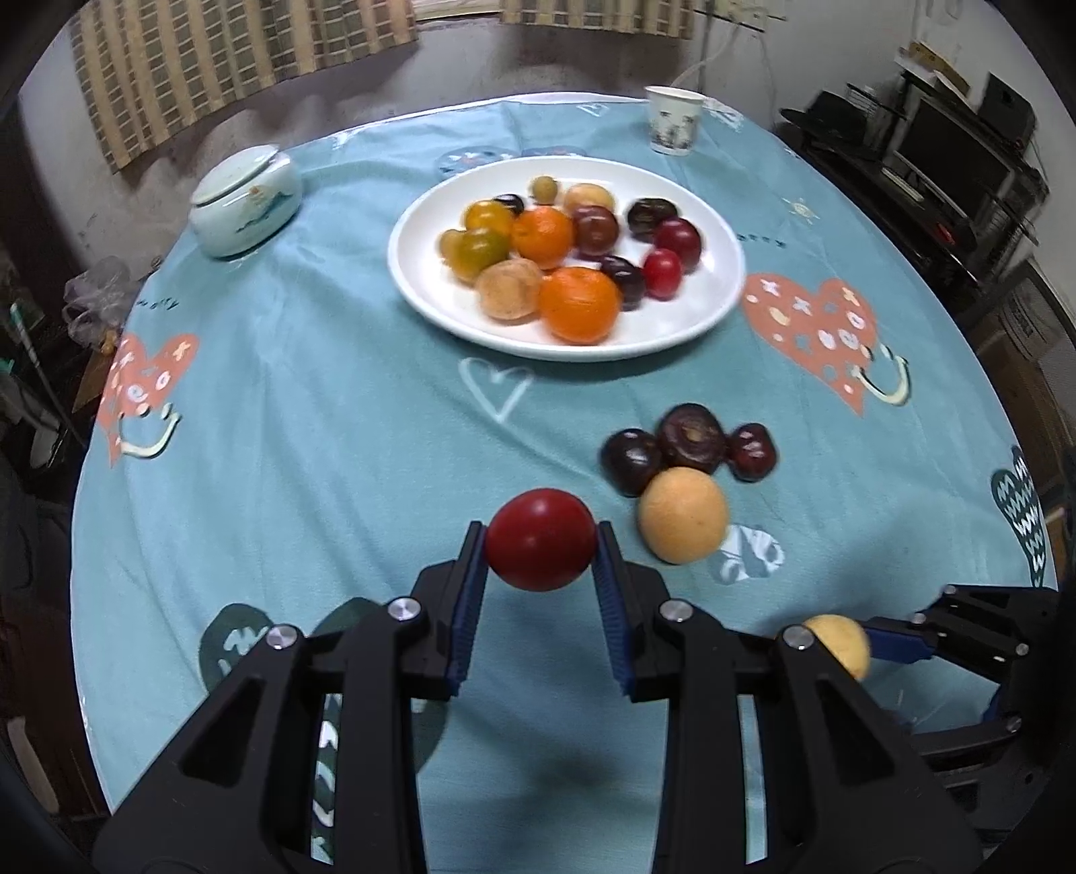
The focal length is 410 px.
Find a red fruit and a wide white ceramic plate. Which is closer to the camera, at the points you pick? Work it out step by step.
Red fruit: pixel (543, 535), depth ≈ 10.5 cm
Wide white ceramic plate: pixel (711, 290), depth ≈ 25.9 cm
Depths: 10.5 < 25.9
Answer: red fruit
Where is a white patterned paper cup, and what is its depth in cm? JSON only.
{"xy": [674, 107], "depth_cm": 34.6}
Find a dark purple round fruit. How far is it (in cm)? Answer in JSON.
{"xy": [689, 432], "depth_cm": 20.4}
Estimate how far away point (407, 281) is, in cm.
24.1
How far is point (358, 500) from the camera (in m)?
0.203
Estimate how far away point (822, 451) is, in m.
0.219
